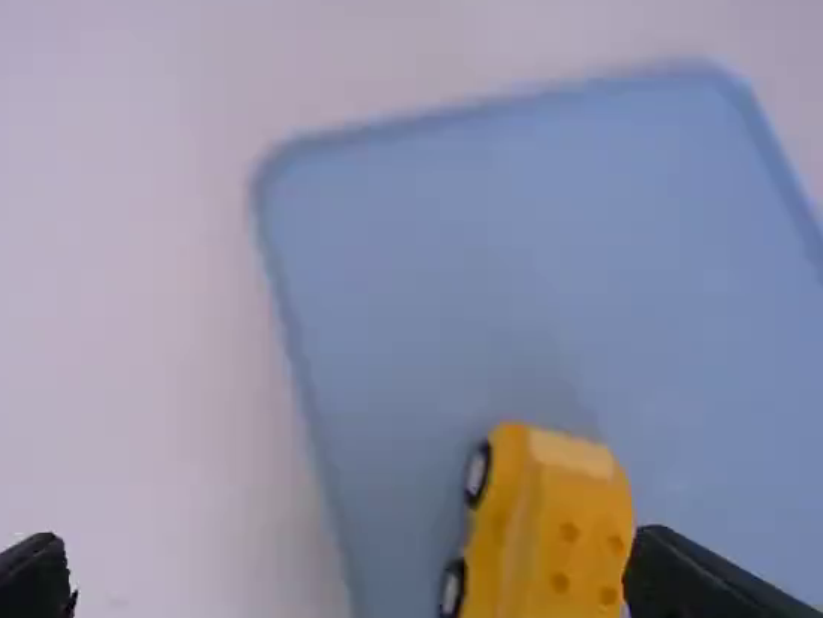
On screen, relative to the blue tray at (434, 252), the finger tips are lower.
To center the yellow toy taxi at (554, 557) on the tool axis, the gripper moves 0.068 m right and 0.074 m down.
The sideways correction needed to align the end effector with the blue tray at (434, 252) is 0.040 m right.
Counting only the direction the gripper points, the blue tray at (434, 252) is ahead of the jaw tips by 0.201 m.
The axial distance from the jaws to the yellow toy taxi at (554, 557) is 0.073 m.
